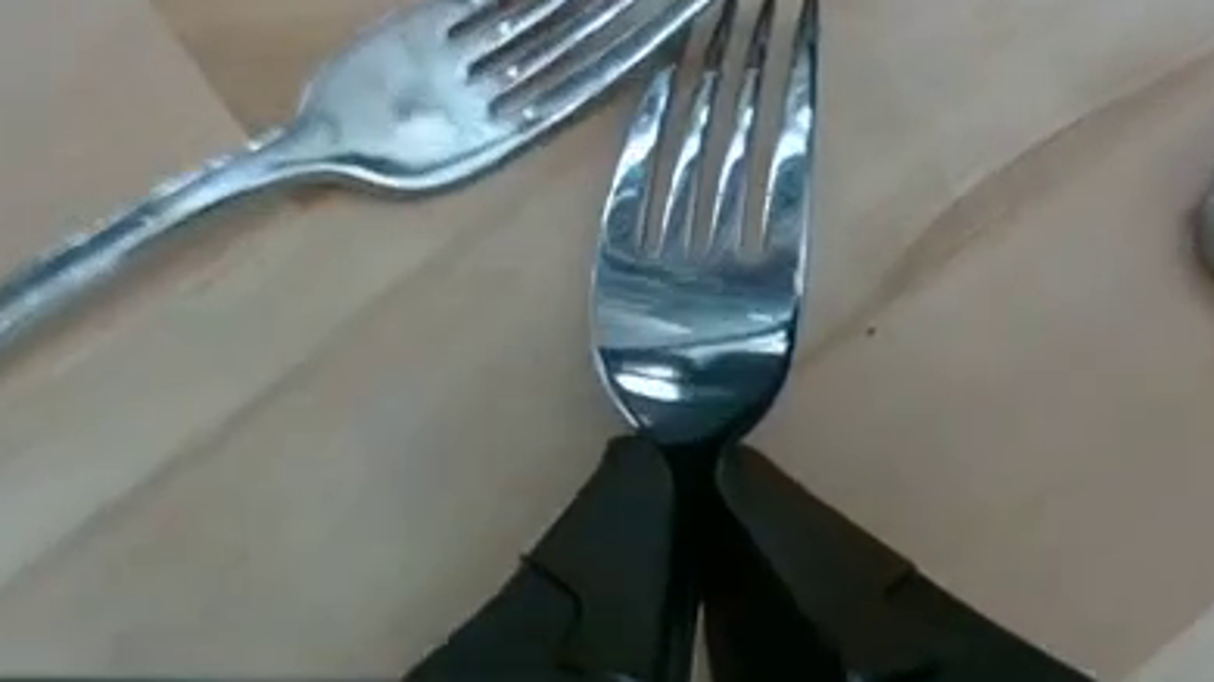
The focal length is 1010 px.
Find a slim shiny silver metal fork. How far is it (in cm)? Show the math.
Position in the image: (695, 294)
Endpoints: (605, 206), (807, 223)
Apparent size = √((807 − 605)² + (223 − 206)²) = 203 px
Physical size ≈ 2.2 cm
Depth = focal length × physical size ÷ apparent size = 1010 × 2.2 ÷ 203 = 10.9 cm
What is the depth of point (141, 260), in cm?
11.0
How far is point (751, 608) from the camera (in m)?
0.08
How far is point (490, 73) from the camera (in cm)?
11.2
